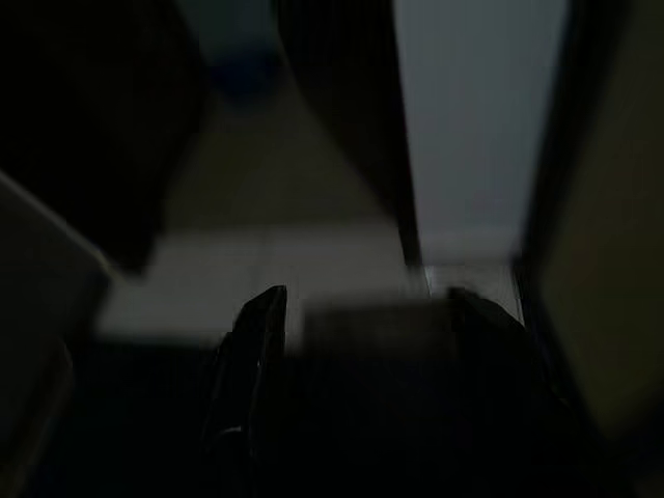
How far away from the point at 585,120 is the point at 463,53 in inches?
6.89

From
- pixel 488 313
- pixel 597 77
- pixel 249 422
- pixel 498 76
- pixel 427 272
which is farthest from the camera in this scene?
pixel 427 272

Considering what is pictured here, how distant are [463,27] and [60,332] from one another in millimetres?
1027

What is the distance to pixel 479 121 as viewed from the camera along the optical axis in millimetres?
623

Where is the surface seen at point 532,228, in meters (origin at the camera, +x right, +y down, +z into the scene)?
(0.368, -0.032, 0.759)

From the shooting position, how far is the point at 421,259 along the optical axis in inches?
35.76

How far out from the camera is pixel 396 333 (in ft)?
2.885

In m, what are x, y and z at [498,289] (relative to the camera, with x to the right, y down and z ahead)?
(0.359, 0.092, 0.891)

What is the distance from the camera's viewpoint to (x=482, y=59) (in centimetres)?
54.4

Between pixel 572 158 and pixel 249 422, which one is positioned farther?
pixel 572 158

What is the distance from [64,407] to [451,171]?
977mm

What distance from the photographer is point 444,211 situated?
79.5cm

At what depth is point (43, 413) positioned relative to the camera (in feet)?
3.122

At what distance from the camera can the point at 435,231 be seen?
2.759 feet

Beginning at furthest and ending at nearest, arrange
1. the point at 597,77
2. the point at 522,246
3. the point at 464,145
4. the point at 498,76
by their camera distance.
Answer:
the point at 522,246 > the point at 464,145 > the point at 498,76 > the point at 597,77

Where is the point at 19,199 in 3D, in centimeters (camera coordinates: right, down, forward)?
(-65.6, -10.0, 89.0)

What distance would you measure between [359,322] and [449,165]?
15.33 inches

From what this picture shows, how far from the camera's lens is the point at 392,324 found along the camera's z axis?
892mm

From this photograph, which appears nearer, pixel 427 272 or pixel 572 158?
pixel 572 158

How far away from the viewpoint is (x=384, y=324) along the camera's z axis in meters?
0.897

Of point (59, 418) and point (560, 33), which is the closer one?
point (560, 33)

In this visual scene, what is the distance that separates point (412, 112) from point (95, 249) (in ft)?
2.794

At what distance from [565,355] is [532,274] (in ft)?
0.535
